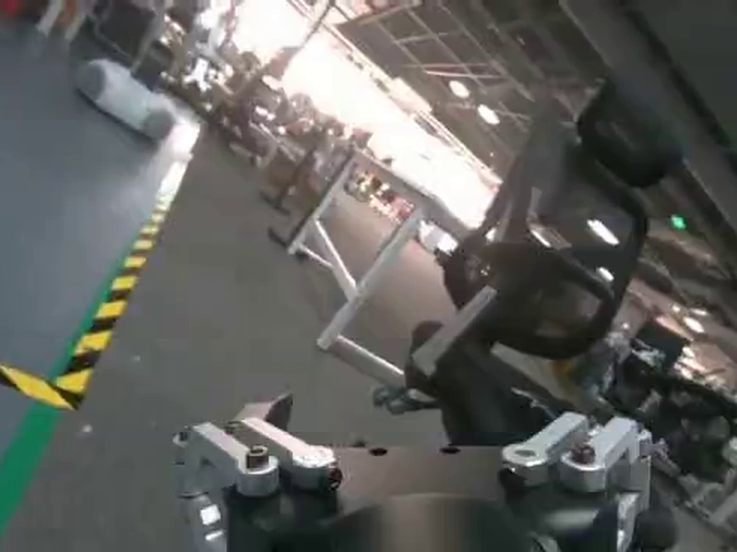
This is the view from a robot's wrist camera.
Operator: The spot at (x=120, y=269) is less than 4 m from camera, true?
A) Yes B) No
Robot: A
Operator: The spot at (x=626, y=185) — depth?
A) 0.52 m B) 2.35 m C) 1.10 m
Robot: C
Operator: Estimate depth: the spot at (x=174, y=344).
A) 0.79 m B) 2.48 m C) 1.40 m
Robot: C
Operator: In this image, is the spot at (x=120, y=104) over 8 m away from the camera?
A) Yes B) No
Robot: B
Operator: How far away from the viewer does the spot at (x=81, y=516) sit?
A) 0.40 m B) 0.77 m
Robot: B
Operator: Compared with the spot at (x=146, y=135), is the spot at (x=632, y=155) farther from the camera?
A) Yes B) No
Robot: B
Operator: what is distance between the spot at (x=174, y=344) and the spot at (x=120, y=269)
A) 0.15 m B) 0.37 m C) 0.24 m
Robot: B
